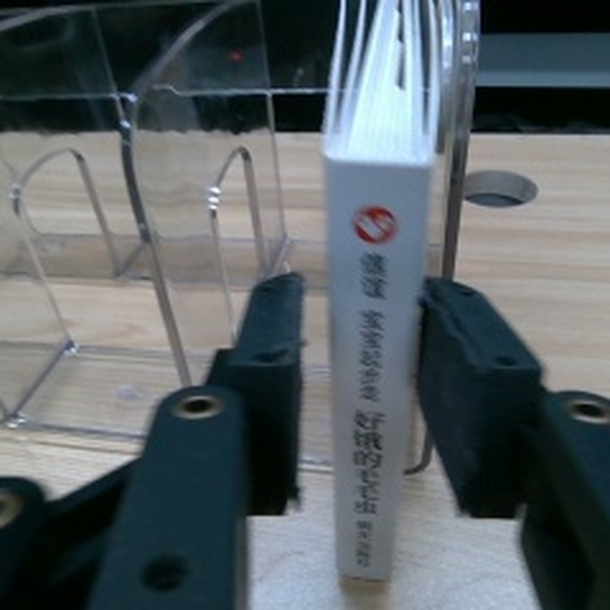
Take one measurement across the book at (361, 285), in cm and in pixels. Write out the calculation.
Actual span ~ 1.4 cm
Endpoints: (328, 283), (419, 291)
Span in pixels = sqrt((419 - 328)**2 + (291 - 283)**2) = 91 px
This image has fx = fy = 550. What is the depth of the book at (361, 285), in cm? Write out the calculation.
Distance from the camera = focal length * actual span / span in pixels = 550 * 1.4 / 91 = 8.5 cm
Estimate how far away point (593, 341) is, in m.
0.233
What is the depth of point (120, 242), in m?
0.284
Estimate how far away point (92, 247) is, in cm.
32.1
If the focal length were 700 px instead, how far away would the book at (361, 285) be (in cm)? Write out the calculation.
Distance from the camera = focal length * actual span / span in pixels = 700 * 1.4 / 91 = 10.8 cm
